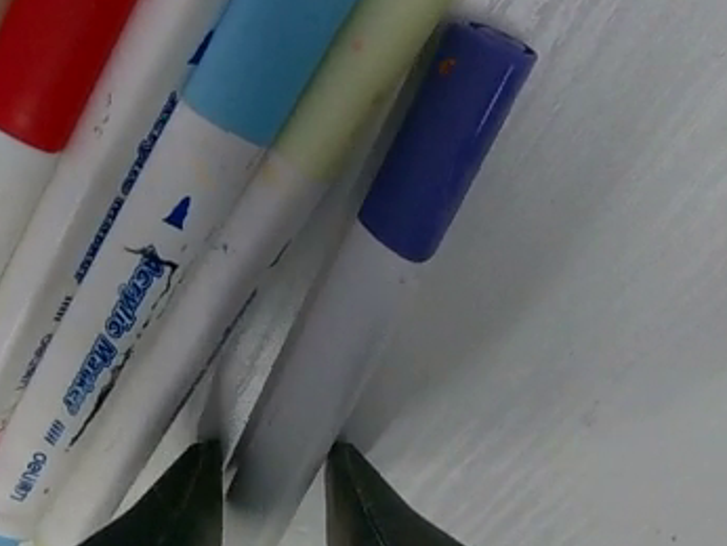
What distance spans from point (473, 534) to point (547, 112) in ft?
0.276

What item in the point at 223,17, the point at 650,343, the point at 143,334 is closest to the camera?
the point at 223,17

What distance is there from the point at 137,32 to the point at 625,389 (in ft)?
0.321

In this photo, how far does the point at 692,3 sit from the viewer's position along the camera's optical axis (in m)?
0.113

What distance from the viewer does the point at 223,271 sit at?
0.117 metres

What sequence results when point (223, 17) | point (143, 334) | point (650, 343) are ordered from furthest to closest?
point (650, 343) → point (143, 334) → point (223, 17)

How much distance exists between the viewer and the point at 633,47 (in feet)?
0.379

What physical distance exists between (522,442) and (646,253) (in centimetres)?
4.0

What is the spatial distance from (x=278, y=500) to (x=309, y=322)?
0.124 feet

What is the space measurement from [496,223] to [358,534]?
0.166ft

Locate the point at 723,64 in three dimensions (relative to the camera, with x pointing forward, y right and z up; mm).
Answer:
(117, 48, 28)

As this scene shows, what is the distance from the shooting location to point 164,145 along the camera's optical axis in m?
0.105

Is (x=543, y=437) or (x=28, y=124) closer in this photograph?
(x=28, y=124)

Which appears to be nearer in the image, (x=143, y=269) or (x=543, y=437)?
(x=143, y=269)

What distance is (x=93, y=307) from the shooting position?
0.381ft

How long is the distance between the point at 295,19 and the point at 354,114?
15mm

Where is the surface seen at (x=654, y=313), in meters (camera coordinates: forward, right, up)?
(0.137, 0.046, -0.007)

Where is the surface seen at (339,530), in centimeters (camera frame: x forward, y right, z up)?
(12.9, -0.4, -4.1)

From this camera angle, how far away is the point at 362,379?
0.433ft

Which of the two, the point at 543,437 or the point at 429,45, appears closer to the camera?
the point at 429,45

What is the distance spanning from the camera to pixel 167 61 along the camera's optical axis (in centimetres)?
10.0

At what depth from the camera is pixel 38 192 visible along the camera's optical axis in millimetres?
107

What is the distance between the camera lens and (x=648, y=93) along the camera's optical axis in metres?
0.119
